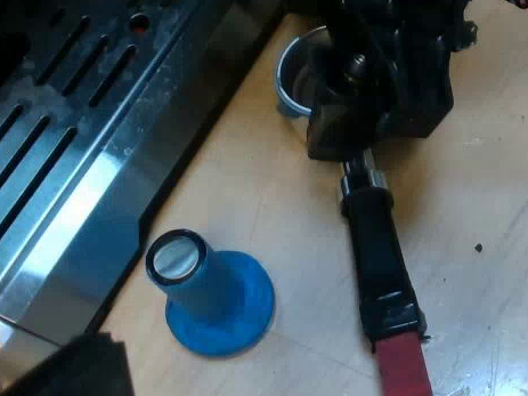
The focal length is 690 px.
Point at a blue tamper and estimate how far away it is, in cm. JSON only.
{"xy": [211, 293], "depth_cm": 28.8}
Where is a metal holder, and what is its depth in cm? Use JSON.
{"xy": [380, 259], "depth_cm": 30.9}
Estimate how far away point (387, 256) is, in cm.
31.0
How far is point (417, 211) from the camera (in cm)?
34.5
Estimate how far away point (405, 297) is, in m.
0.303
